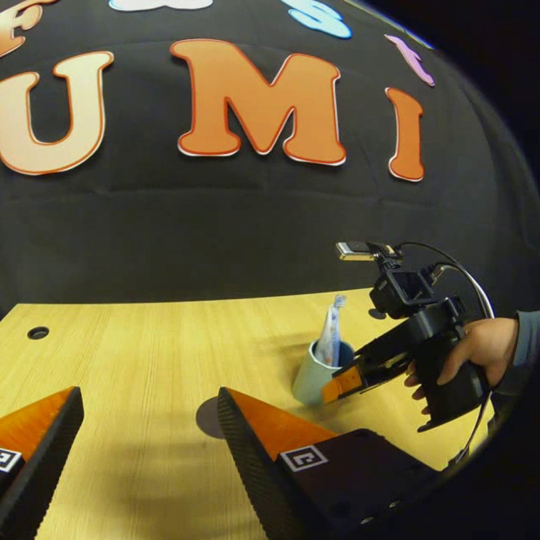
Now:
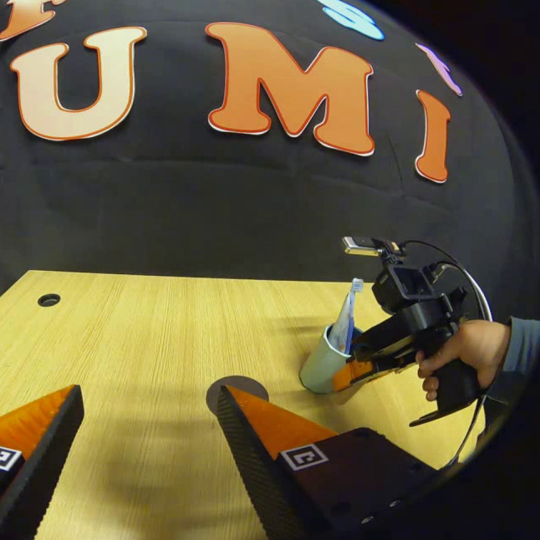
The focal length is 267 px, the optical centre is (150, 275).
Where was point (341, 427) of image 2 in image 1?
[340, 429]
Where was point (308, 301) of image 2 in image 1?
[294, 317]
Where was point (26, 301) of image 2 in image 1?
[16, 334]
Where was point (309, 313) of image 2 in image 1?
[297, 330]
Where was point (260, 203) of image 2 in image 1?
[236, 224]
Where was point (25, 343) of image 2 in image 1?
[18, 375]
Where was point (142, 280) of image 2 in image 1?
[128, 307]
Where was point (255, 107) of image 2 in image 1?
[223, 127]
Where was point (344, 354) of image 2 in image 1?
[332, 366]
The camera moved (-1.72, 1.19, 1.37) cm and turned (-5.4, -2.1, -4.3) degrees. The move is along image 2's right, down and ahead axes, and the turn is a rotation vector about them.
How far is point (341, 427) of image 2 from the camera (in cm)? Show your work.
Match in image 1: (340, 429)
Lens distortion: too large to triangulate
Depth ≈ 25.5 cm
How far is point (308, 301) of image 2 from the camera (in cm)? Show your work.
Match in image 1: (294, 317)
Lens distortion: too large to triangulate
Depth ≈ 57.6 cm
